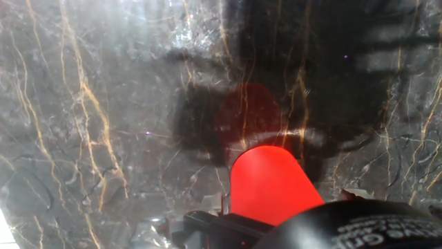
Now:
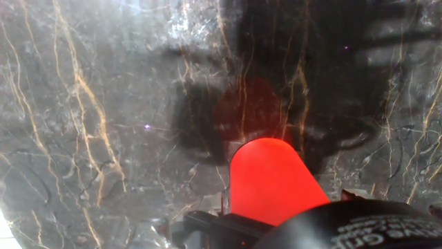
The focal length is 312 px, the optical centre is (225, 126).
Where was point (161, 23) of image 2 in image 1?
[166, 33]
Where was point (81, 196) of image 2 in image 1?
[83, 202]
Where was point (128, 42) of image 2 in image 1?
[133, 51]
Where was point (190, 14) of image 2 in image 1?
[193, 25]
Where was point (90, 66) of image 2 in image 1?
[96, 74]
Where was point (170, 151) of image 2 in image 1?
[172, 158]
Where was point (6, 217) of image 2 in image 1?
[8, 222]
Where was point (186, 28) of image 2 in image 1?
[189, 38]
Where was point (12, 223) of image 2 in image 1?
[14, 228]
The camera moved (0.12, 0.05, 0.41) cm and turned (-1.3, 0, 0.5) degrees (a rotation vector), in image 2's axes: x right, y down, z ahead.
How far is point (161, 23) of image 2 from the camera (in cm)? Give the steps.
Match in image 1: (166, 33)
Lens distortion: small
Without the rotation = (166, 33) rotated by (1.3, 0, -0.5) degrees = (165, 26)
Disparity in x = 165 − 161 = 4 px, too small to triangulate
Depth by eye ≈ 19.0 cm
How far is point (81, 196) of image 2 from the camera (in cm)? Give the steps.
Match in image 1: (83, 202)
Lens distortion: small
Without the rotation = (83, 202) rotated by (1.3, 0, -0.5) degrees = (84, 196)
Disparity in x = 84 − 81 = 3 px, too small to triangulate
Depth by eye ≈ 25.6 cm
